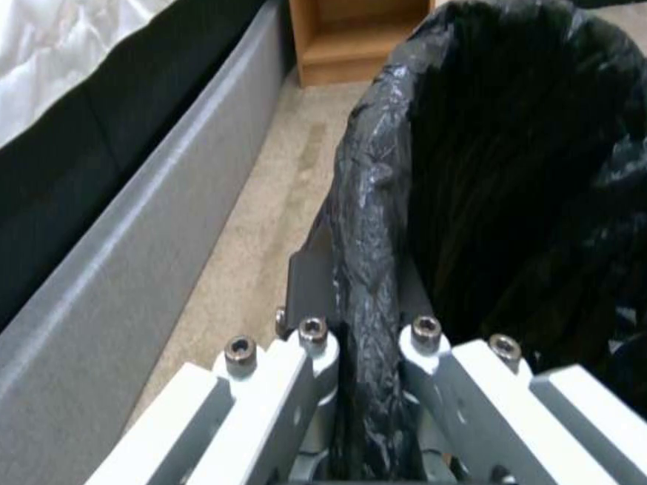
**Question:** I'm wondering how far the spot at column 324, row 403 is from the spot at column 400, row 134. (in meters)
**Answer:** 0.064m

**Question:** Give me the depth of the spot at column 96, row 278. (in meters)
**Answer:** 0.427m

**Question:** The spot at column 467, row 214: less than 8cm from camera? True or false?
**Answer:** false

